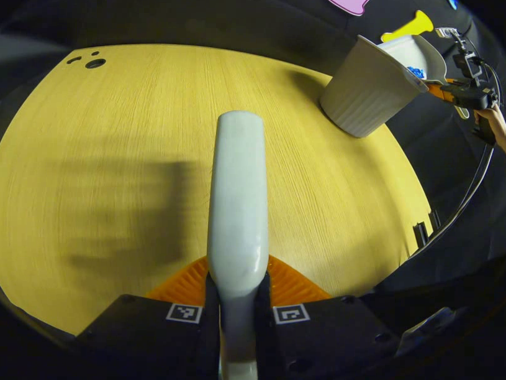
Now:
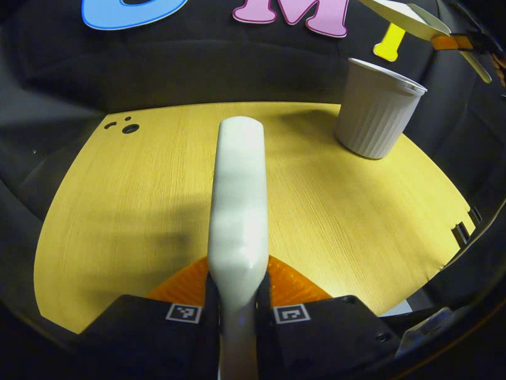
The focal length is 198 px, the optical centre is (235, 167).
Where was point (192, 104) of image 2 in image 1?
[171, 44]
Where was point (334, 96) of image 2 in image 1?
[327, 67]
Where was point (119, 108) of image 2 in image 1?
[89, 43]
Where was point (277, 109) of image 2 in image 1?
[262, 64]
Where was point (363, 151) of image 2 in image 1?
[345, 127]
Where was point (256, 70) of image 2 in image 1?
[253, 21]
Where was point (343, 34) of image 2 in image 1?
[358, 13]
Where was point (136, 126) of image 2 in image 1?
[102, 61]
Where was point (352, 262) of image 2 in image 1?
[325, 243]
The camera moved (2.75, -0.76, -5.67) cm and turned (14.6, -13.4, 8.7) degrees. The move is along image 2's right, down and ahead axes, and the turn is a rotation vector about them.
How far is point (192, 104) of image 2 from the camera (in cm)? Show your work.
Match in image 1: (171, 44)
Lens distortion: too large to triangulate
Depth: about 59.7 cm
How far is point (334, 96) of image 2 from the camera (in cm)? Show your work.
Match in image 1: (327, 67)
Lens distortion: too large to triangulate
Depth: about 63.3 cm
